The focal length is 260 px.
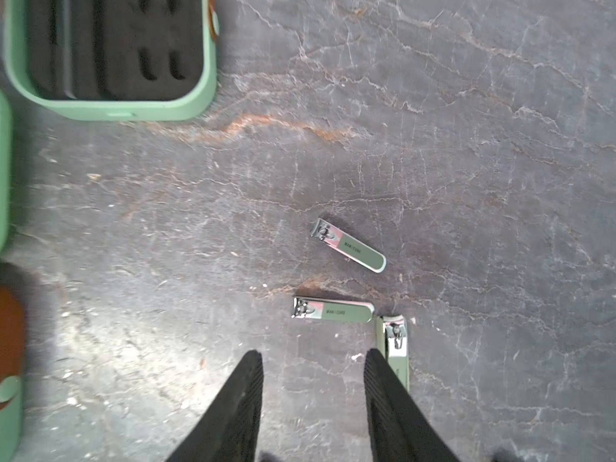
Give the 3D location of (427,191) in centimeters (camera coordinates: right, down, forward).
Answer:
(9.0, -2.8, 19.3)

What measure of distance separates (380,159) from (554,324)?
185 millimetres

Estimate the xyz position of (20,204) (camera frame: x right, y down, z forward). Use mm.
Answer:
(-176, -15, 163)

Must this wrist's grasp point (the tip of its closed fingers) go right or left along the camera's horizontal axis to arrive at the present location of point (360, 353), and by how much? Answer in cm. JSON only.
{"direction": "right", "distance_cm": 3.4}

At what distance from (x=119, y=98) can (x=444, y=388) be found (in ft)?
0.940

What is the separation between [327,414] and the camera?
0.179m

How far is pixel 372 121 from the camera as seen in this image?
0.191 meters

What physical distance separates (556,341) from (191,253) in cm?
28.3

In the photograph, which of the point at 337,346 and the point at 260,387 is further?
the point at 337,346

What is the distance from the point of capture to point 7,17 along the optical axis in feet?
0.483

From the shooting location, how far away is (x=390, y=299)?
0.614 ft

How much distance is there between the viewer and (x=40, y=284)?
0.534 ft

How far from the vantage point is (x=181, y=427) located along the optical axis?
0.169 metres

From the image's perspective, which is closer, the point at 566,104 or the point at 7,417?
the point at 7,417

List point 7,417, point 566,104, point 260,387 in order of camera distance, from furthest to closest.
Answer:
point 566,104
point 7,417
point 260,387

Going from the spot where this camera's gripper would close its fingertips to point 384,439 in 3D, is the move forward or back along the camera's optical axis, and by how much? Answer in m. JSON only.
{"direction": "back", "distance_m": 0.017}

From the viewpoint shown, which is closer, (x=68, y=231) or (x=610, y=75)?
(x=68, y=231)

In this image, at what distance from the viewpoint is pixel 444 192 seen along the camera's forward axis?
195 millimetres

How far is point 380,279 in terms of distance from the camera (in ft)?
0.614

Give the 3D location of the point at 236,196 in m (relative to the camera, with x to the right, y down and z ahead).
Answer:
(-0.049, -0.022, 0.178)

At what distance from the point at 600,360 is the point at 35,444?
400mm

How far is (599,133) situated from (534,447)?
0.801ft

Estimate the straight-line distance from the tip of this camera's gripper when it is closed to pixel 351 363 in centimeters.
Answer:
9.7

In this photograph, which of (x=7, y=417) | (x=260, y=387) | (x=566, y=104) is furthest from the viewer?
(x=566, y=104)

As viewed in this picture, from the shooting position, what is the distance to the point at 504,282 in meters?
0.198

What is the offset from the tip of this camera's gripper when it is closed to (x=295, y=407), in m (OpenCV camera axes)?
(-0.012, 0.062, 0.081)

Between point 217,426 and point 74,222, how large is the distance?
169 millimetres
